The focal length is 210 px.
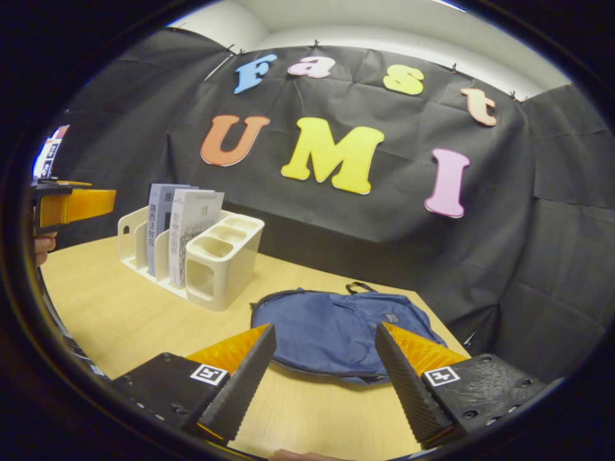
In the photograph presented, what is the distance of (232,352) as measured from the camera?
9.0 cm

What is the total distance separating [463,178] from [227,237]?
83.8cm

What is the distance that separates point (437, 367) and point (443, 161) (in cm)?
81.5

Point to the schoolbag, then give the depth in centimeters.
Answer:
[333,332], 32.9 centimeters

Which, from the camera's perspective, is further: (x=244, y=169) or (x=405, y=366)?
(x=244, y=169)

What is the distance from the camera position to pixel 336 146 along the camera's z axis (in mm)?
724

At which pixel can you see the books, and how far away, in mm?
(173,233), 371 mm

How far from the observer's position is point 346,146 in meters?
0.716

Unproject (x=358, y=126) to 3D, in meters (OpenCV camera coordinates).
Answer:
(0.190, -0.473, 0.699)

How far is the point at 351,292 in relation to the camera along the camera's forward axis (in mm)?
632

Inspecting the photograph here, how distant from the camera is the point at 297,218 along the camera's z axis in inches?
30.07

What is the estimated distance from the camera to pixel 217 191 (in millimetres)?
811

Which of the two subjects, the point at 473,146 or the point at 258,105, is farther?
the point at 258,105

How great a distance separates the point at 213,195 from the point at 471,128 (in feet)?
3.403

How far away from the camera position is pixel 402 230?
2.243 feet

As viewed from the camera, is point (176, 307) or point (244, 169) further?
point (244, 169)

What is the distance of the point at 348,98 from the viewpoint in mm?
698

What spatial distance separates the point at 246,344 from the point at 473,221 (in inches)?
33.46

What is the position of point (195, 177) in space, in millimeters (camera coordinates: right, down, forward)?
(-530, -284, 827)
